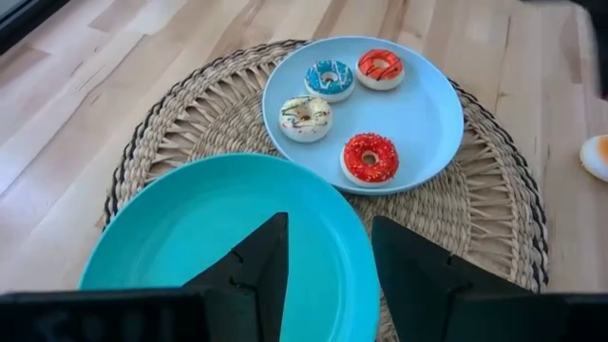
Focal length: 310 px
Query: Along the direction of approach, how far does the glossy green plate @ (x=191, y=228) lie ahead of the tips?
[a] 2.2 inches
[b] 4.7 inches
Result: b
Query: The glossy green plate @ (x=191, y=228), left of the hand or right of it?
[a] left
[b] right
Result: a
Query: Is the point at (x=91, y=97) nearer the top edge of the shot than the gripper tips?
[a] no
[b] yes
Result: b
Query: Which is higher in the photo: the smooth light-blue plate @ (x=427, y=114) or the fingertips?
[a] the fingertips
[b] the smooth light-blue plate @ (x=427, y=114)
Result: b
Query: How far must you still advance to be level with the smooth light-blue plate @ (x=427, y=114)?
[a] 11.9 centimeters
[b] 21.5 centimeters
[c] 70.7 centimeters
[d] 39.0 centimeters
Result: b
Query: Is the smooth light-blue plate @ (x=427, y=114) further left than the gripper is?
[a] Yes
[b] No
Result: b
